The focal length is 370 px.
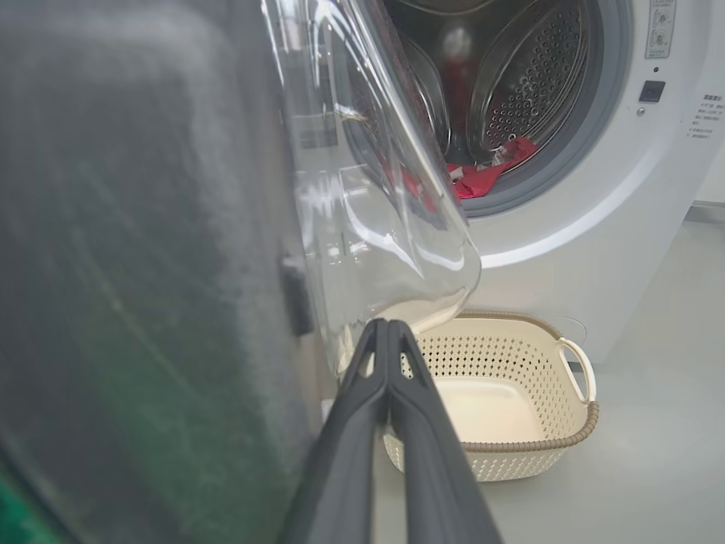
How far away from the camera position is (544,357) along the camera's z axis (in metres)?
0.50

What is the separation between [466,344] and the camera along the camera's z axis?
526mm

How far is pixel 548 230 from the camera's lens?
419 millimetres

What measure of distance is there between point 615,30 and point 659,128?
0.11m

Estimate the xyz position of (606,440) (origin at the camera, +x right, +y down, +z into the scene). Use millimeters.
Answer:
(341, 236, 493)

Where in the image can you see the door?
[86,226]

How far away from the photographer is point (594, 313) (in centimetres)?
47.2

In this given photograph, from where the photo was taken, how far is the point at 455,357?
0.54 metres

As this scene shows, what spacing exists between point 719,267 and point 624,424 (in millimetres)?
526

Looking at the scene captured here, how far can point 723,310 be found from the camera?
2.155 ft

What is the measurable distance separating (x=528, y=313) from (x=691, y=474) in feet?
0.99

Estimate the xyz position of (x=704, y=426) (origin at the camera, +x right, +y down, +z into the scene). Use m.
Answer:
(0.501, 0.228, 0.499)

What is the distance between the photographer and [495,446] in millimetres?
426

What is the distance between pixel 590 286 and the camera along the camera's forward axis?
0.44m

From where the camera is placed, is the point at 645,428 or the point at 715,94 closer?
the point at 715,94

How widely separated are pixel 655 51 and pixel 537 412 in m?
0.46
